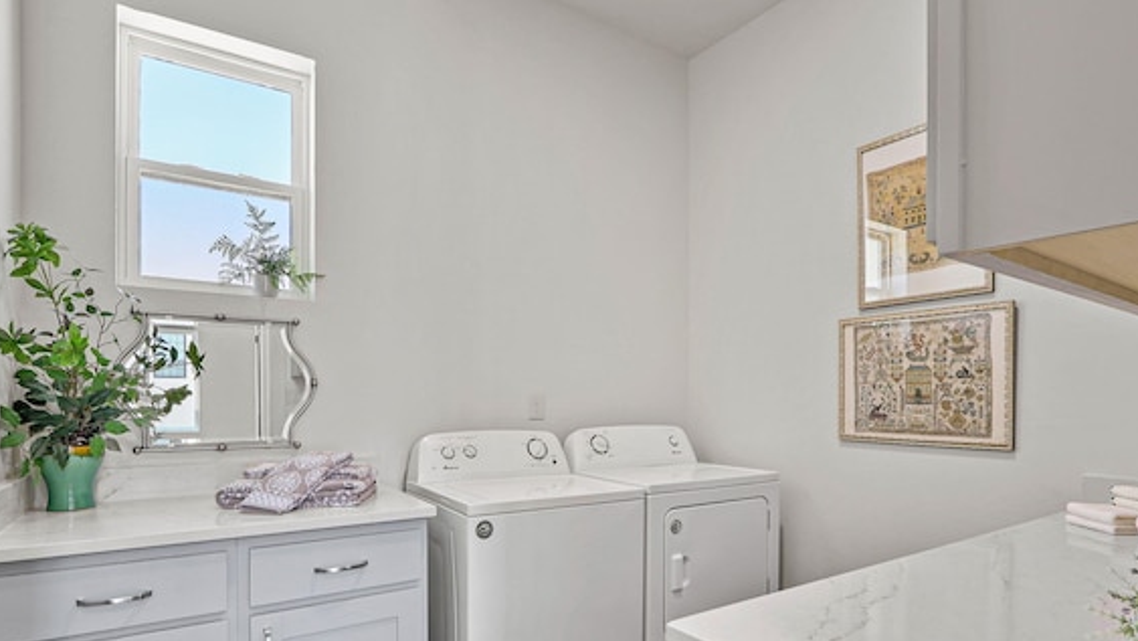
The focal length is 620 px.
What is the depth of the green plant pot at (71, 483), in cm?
170.4
